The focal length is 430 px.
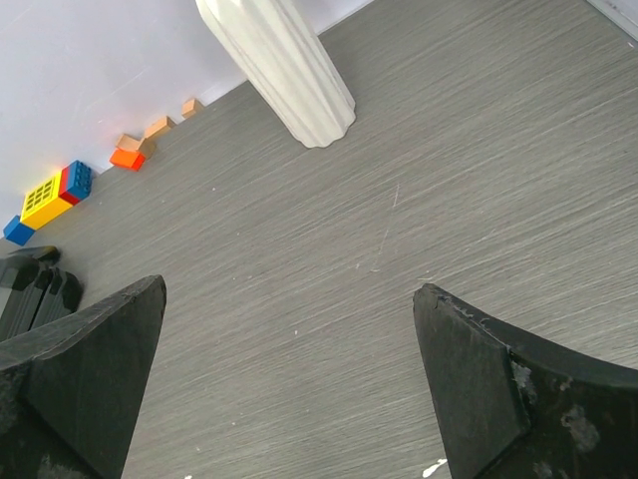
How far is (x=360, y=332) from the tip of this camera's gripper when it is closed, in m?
0.25

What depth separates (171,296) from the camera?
51.0 centimetres

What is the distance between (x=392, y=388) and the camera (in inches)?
13.77

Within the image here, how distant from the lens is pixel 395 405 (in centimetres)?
34.3

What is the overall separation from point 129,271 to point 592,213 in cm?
52.4

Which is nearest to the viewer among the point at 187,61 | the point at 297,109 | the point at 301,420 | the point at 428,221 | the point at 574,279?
the point at 574,279

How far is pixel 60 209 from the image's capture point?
0.72 meters

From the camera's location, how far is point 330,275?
423 millimetres

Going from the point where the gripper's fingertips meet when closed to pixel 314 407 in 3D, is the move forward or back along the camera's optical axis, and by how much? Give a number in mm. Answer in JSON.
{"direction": "forward", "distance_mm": 223}

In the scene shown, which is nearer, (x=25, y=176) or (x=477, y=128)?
(x=477, y=128)

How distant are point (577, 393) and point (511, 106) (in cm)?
40.7

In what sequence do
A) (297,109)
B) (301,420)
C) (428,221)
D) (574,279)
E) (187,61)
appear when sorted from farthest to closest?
(187,61) → (297,109) → (428,221) → (301,420) → (574,279)

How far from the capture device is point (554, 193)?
362 mm

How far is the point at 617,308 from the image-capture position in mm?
307

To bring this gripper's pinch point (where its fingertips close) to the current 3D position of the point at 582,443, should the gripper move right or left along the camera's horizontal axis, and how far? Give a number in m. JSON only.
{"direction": "right", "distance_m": 0.050}

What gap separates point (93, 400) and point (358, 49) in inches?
21.52

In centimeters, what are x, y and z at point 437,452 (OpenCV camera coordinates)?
(8.5, 15.5, 31.6)

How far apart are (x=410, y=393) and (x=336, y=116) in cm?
29.4

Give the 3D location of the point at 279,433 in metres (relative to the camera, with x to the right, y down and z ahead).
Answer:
(-0.035, 0.170, 0.375)

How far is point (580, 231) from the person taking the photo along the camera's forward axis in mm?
340

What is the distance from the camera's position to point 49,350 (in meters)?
0.08

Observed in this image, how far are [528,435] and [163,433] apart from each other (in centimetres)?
43.3

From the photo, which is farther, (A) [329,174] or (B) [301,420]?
(A) [329,174]

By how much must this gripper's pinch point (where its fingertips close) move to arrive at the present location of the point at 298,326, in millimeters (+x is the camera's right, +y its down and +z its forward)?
(-9, 66, 265)

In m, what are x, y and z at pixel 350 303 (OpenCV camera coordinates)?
(0.028, 0.059, 0.400)

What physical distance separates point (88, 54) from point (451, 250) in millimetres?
560

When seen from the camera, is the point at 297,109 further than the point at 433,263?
Yes
